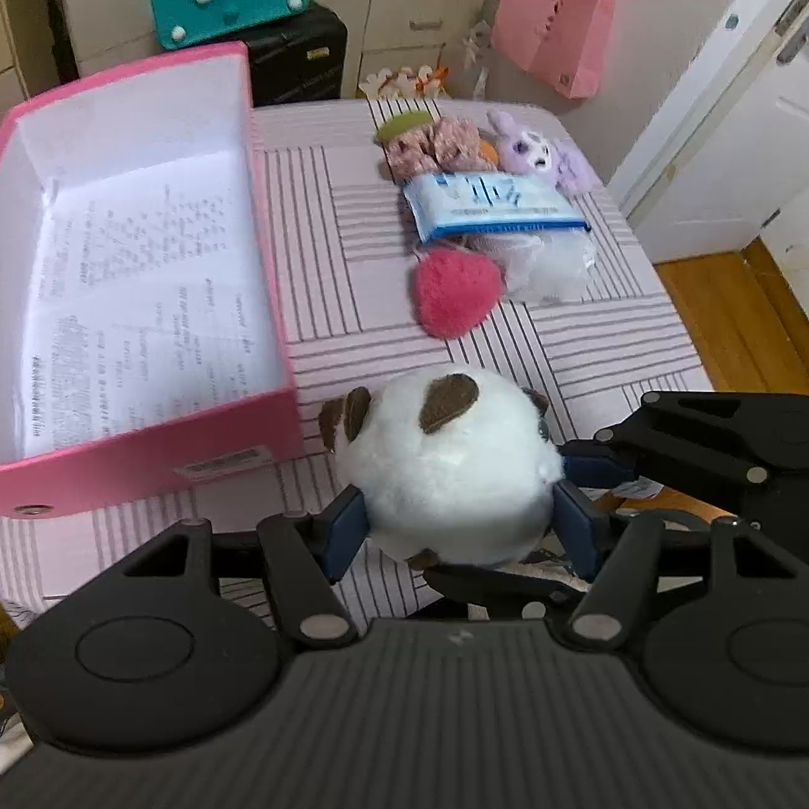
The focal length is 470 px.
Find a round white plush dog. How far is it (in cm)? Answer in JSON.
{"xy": [453, 467], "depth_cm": 13.9}
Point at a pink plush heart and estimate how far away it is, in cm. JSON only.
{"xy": [456, 292], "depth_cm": 29.6}
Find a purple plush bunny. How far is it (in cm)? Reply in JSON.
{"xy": [540, 149], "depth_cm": 38.0}
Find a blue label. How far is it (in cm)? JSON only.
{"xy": [496, 211], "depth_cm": 31.1}
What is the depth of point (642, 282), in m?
0.401
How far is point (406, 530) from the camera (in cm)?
14.1
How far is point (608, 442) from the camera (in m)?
0.176
